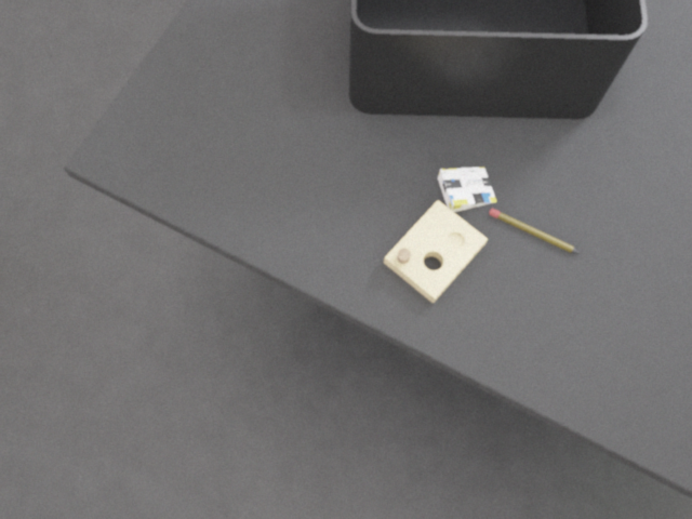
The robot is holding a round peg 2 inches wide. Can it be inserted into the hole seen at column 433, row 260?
no
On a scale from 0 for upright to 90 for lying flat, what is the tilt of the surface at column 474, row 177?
69 degrees
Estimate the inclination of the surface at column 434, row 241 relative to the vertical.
90 degrees
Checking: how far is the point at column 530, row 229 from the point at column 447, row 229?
5 inches
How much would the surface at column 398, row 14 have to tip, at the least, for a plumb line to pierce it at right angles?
0 degrees
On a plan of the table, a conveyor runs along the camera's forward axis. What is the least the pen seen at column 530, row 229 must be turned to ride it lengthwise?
64 degrees
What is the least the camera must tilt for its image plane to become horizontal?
20 degrees
